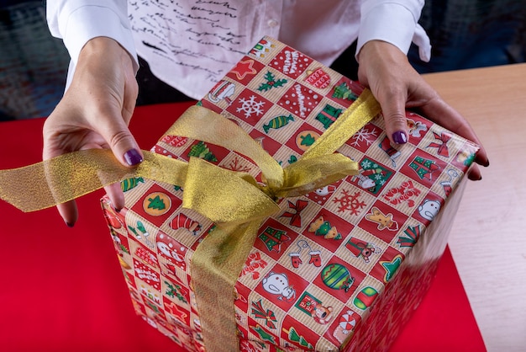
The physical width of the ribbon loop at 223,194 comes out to 5 cm.
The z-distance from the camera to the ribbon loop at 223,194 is 90 cm.
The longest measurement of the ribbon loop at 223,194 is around 9 cm.
